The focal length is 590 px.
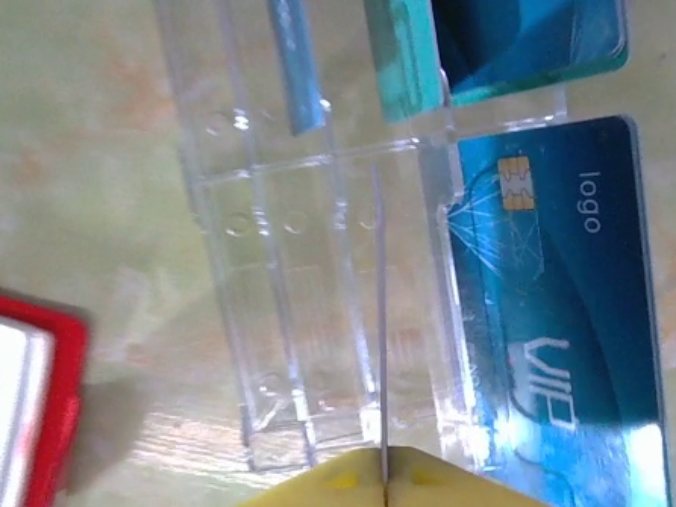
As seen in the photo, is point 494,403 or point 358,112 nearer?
point 494,403

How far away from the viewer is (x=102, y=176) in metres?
0.217

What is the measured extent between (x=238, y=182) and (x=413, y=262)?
69 millimetres

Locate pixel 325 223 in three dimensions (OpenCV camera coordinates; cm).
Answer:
(-0.4, -1.1, 21.5)

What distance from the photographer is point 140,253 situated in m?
0.221

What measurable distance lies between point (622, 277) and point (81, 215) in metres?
0.187

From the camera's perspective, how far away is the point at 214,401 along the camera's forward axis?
23.0cm

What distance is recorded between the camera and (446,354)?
0.220m

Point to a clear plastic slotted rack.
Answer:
[294,262]

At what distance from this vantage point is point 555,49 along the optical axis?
0.104 meters

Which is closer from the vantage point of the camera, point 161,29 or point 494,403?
point 494,403

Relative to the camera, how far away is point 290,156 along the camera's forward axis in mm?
211

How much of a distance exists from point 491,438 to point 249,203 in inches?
4.64

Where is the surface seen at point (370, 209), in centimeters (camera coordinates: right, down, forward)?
(1.2, -1.6, 21.3)

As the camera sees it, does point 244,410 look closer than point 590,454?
No

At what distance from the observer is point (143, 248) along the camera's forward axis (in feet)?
0.725

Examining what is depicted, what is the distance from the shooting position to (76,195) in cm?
21.9

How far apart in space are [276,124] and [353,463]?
5.82 inches
